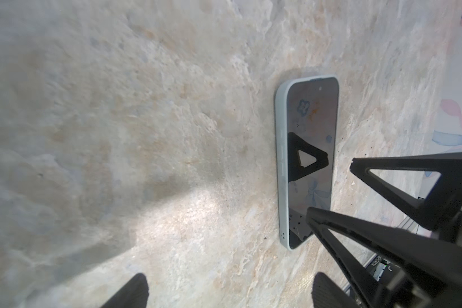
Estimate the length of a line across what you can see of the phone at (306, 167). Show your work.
Actual span ~ 14.9 cm
Edges: (306, 77), (306, 239)
Span in the image = 239 - 77 = 162 px
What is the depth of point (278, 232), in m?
0.189
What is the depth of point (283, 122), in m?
0.148
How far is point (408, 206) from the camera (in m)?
0.172
